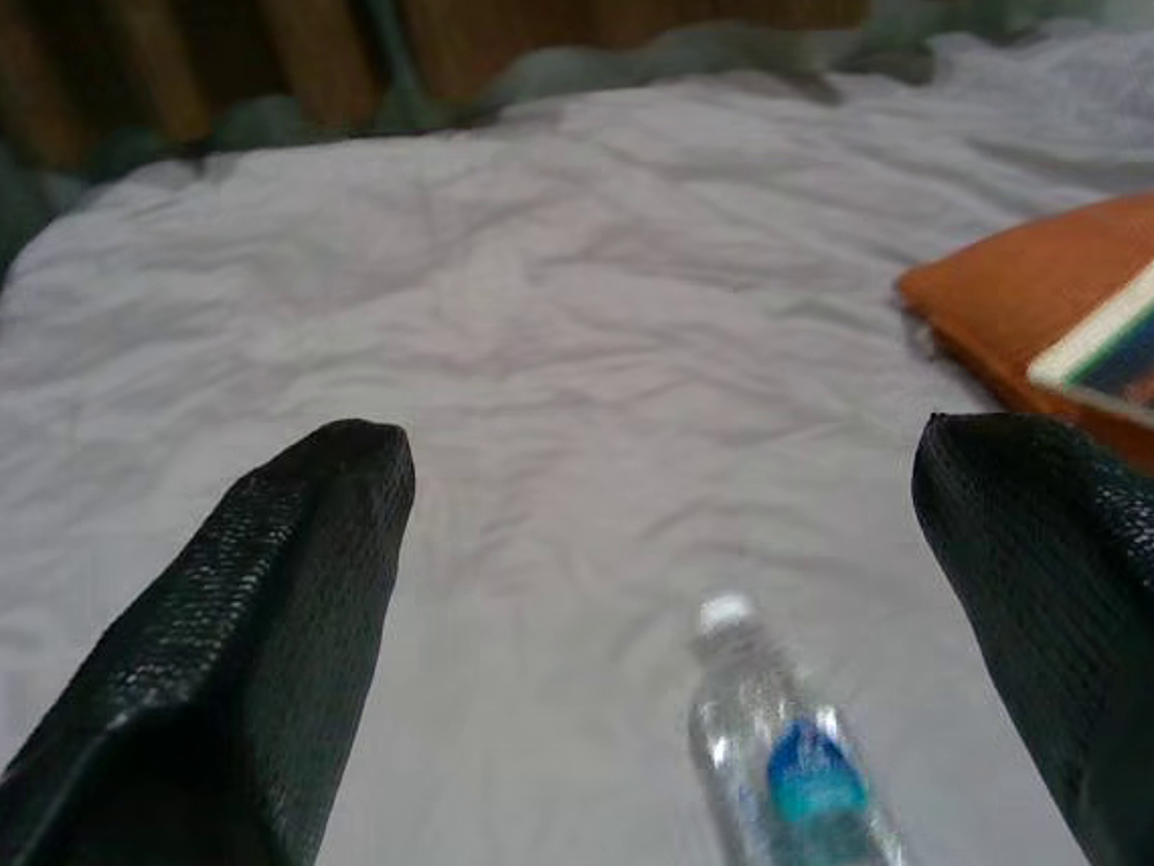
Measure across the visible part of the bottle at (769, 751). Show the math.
Physical span ≈ 6.8 cm
Edges: (703, 783), (837, 719)
Apparent span = √((837 − 703)² + (783 − 719)²) = 148 px
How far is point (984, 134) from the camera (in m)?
0.826
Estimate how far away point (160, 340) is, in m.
0.650
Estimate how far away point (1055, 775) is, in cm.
7.5
